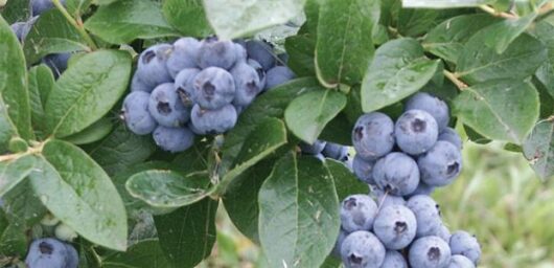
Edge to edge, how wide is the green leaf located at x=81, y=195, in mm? 23 mm
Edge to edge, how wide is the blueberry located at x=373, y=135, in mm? 17 mm
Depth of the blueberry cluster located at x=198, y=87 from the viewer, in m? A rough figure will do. 0.49 m
